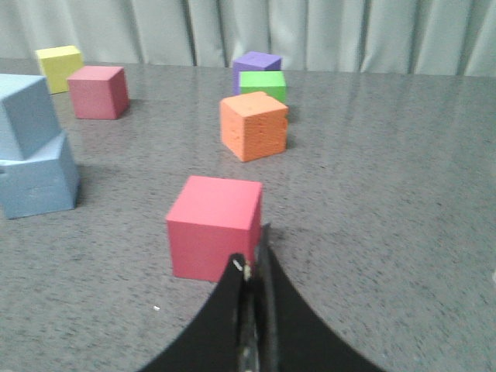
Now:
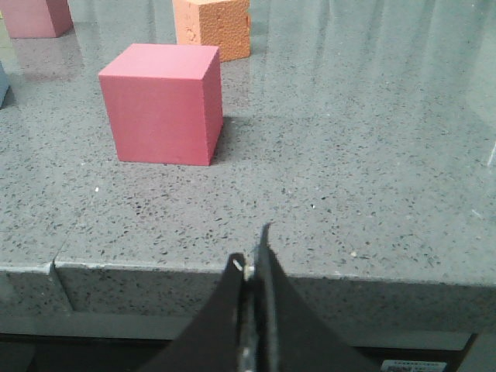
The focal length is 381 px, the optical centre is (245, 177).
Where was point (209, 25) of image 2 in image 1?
[251, 131]
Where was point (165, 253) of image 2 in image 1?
out of view
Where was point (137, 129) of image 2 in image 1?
[191, 256]
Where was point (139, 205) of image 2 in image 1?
hidden
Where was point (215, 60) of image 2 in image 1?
[257, 201]
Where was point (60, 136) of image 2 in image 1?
[124, 243]
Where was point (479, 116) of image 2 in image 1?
[490, 242]
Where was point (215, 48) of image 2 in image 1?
[257, 185]
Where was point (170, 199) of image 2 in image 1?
hidden
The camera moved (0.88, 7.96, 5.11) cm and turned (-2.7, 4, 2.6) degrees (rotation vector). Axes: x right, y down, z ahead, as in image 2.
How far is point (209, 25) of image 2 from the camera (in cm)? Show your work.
Same point in image 1: (251, 131)
Lens distortion: small
Corrected for the turn = (251, 131) rotated by (2.7, -4, -2.6) degrees = (222, 113)
Parallax in y = 113 - 25 = 88 px
Pixels from centre = 113 - 177 = -64 px
Depth = (focal length * move down - pixels from centre * move ahead) / parallax = (381 * 7.96 - (-64) * 5.11) / 88 = (3032.76 - (-327.04)) / 88 = 3359.8 / 88 = 38.2 cm
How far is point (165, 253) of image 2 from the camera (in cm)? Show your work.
Same point in image 1: out of view, so can't triangulate
Depth: about 18.9 cm
